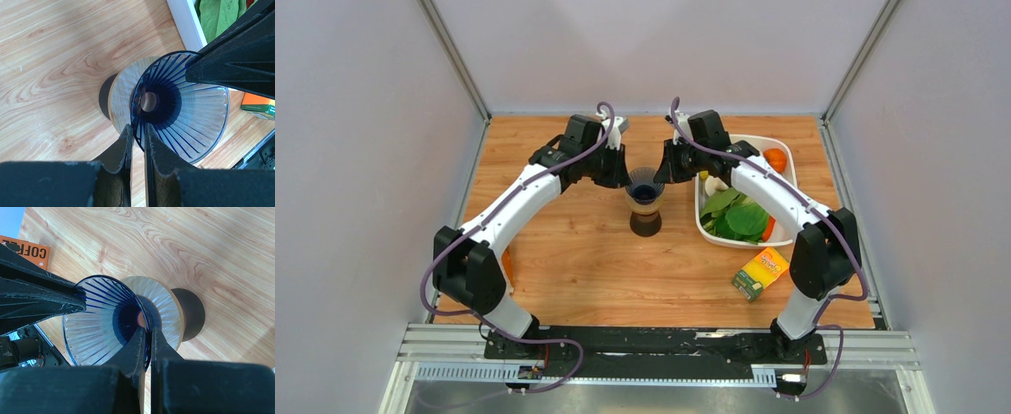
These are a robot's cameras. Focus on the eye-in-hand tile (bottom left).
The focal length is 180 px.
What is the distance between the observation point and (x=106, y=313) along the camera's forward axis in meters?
0.182

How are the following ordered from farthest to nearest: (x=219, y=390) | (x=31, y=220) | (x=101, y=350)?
(x=31, y=220), (x=101, y=350), (x=219, y=390)

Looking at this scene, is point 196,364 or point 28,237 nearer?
point 196,364

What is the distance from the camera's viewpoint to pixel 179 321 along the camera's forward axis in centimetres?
16.8

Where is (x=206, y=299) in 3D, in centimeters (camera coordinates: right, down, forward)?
(11.2, -1.8, 29.2)

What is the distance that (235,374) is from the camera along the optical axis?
0.104ft

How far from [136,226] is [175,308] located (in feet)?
0.799

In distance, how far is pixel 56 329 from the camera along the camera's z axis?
0.505 meters

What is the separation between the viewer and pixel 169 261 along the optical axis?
0.321 meters

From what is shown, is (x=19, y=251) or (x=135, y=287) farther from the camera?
(x=19, y=251)

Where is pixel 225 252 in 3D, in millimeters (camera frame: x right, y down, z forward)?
(134, -88, 271)

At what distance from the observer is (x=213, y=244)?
0.917 ft

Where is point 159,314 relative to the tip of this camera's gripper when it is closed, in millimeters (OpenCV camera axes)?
(18, -14, 24)

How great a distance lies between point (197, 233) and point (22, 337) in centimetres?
55.5

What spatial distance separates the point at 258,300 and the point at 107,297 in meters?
0.217

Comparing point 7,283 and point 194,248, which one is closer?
point 7,283

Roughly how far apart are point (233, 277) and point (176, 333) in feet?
0.537

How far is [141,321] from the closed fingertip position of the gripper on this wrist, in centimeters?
4.5

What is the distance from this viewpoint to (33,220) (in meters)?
0.520

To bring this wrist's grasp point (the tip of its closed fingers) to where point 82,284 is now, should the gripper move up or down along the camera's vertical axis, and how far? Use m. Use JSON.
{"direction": "up", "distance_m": 0.040}

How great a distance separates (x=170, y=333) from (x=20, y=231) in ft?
1.949

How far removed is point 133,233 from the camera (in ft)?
1.162

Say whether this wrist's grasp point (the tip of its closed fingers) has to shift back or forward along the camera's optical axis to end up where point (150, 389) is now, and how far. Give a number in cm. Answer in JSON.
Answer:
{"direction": "back", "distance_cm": 10.0}

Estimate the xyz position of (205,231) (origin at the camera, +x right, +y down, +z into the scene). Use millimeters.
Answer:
(108, -125, 284)

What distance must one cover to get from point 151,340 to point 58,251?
0.447 m

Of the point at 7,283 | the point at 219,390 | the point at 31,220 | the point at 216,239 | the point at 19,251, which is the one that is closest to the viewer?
the point at 219,390

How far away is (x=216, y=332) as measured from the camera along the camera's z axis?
0.289 m
